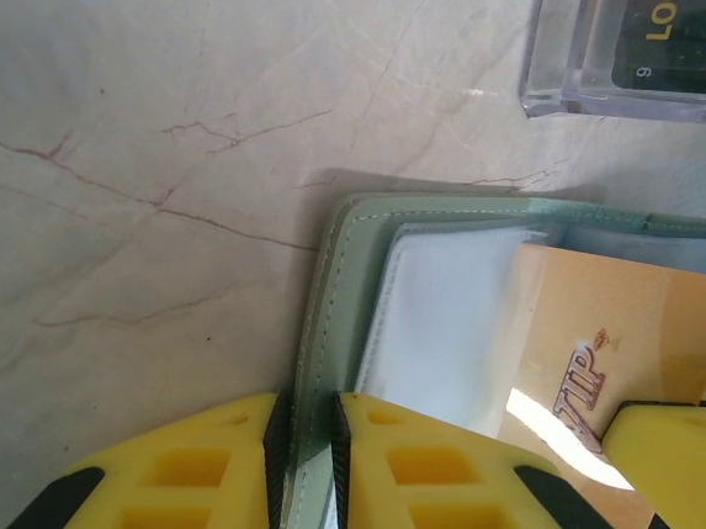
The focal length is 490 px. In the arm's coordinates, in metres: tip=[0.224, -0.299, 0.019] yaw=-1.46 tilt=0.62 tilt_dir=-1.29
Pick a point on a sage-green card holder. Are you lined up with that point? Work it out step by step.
Sage-green card holder: pixel (335, 308)
Where the gripper would land if lowered vertically: (308, 417)
Gap right in the image: about 0.006 m
Gap up in the image: about 0.023 m
Image right, in the arm's axes = (cos(yaw), sin(yaw)) = (cos(-1.46), sin(-1.46)) = (0.111, -0.994)
Image up, in the arm's axes = (-sin(yaw), cos(yaw)) = (0.994, 0.111)
Move = gap right * image right + gap up * image up = 0.006 * (0.111, -0.994) + 0.023 * (0.994, 0.111) = (0.024, -0.003) m
Target = tip + move = (0.224, -0.299) + (0.024, -0.003) = (0.248, -0.302) m
Length of the move = sqrt(0.024^2 + (-0.003)^2) = 0.024 m
Lined up (within 0.02 m)? 0.024 >= 0.02, so no
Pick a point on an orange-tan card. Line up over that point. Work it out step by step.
Orange-tan card: pixel (608, 332)
Where the gripper would land if lowered vertically: (308, 417)
Gap right in the image: about 0.073 m
Gap up in the image: about 0.003 m
Image right, in the arm's axes = (cos(yaw), sin(yaw)) = (cos(-1.46), sin(-1.46)) = (0.111, -0.994)
Image up, in the arm's axes = (-sin(yaw), cos(yaw)) = (0.994, 0.111)
Move = gap right * image right + gap up * image up = 0.073 * (0.111, -0.994) + 0.003 * (0.994, 0.111) = (0.011, -0.072) m
Target = tip + move = (0.224, -0.299) + (0.011, -0.072) = (0.235, -0.371) m
Length of the move = sqrt(0.011^2 + (-0.072)^2) = 0.073 m
Lined up to begin with (within 0.02 m)? 0.073 >= 0.02, so no
